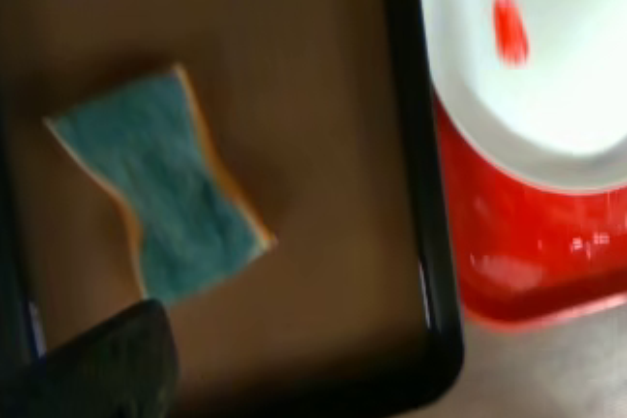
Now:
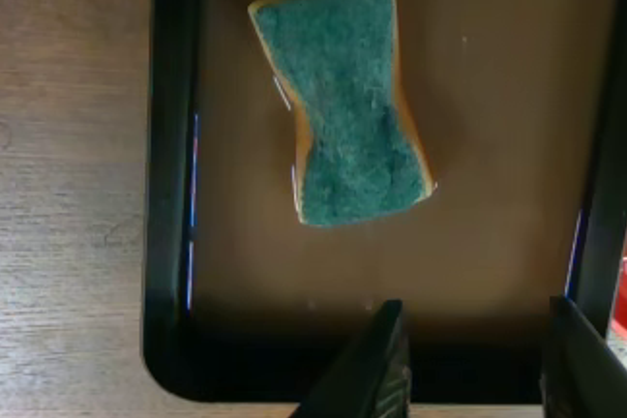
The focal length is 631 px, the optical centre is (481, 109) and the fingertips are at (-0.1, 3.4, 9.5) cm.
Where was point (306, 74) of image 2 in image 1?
[116, 167]
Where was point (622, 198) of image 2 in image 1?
[438, 207]
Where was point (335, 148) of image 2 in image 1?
[161, 226]
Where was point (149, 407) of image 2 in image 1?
out of view
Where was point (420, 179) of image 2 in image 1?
[252, 234]
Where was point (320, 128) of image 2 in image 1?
[142, 212]
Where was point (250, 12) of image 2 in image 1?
[49, 127]
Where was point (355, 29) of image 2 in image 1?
[153, 117]
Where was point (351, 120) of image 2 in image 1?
[170, 197]
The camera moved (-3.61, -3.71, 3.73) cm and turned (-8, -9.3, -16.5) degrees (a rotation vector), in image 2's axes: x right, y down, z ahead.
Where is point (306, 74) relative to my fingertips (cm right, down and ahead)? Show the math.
Match in image 1: (116, 167)
Lens distortion: small
Corrected for the turn = (116, 167) rotated by (8, 9.3, 16.5) degrees = (250, -6)
Disparity in y = -6 − 74 = -80 px
Pixels from centre = -6 − 109 = -115 px
Depth = (focal length × move down − pixels from centre × move ahead) ÷ disparity = (631 × (-3.71) − (-115) × 3.73) ÷ (-80) = (-2341.01 − (-428.95)) ÷ (-80) = -1912.06 ÷ (-80) = 23.9 cm
Right of the camera = (x − centre x) × depth ÷ focal length = (306 − 481) × 23.9 ÷ 631 = -6.6 cm
Down from the camera = (y − centre y) × depth ÷ focal length = (74 − 109) × 23.9 ÷ 631 = -1.3 cm
From the fingertips = (right, down, depth) − fingertips = (-6.6, -1.3, 23.9) − (-0.1, 3.4, 9.5) = (-6.5, -4.7, 14.4) cm
Between the fingers? no
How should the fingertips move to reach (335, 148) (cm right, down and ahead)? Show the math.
Match in image 1: (161, 226)
Lens distortion: small
Corrected for the turn = (161, 226) rotated by (8, 9.3, 16.5) degrees = (275, 59)
Disparity in y = 59 − 148 = -89 px
Pixels from centre = 59 − 109 = -50 px
Depth = (focal length × move down − pixels from centre × move ahead) ÷ disparity = (631 × (-3.71) − (-50) × 3.73) ÷ (-89) = (-2341.01 − (-186.5)) ÷ (-89) = -2154.51 ÷ (-89) = 24.2 cm
Right of the camera = (x − centre x) × depth ÷ focal length = (335 − 481) × 24.2 ÷ 631 = -5.6 cm
Down from the camera = (y − centre y) × depth ÷ focal length = (148 − 109) × 24.2 ÷ 631 = 1.5 cm
From the fingertips = (right, down, depth) − fingertips = (-5.6, 1.5, 24.2) − (-0.1, 3.4, 9.5) = (-5.5, -1.9, 14.7) cm
Between the fingers? no
